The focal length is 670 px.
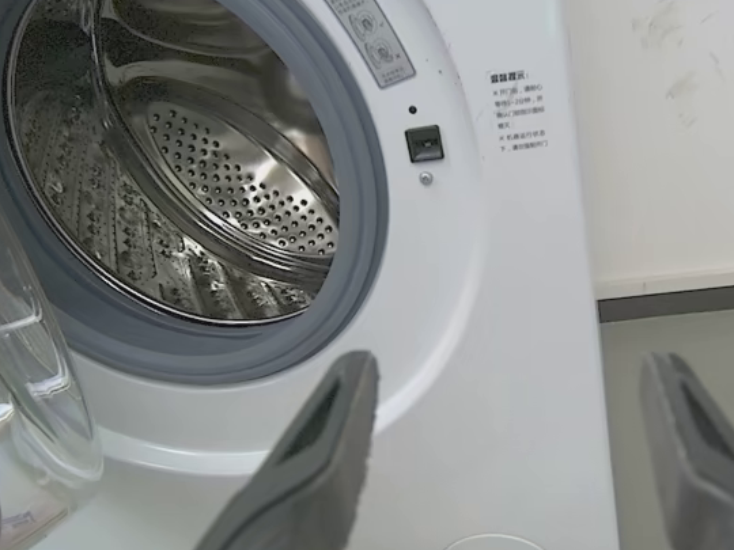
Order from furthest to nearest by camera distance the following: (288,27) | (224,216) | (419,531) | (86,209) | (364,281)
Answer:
(224,216), (86,209), (419,531), (364,281), (288,27)

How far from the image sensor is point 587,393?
47.2 centimetres

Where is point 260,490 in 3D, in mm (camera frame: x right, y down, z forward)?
(-13, 27, 86)

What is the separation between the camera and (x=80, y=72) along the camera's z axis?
845mm

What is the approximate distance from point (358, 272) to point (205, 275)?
425 mm

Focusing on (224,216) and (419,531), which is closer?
(419,531)

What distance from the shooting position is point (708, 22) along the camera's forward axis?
851 mm

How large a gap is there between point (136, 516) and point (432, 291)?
37.4 cm

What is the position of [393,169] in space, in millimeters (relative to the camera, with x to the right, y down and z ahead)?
(18, -70, 457)

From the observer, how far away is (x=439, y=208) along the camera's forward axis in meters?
0.458

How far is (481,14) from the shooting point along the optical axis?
1.252ft

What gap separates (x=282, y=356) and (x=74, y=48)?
49.3 centimetres

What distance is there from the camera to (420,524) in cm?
57.3

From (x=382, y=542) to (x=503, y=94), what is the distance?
0.404 metres

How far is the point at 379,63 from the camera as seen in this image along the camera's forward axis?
429 mm

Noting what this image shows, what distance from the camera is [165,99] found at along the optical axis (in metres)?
0.887

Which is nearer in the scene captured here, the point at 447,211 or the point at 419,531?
the point at 447,211
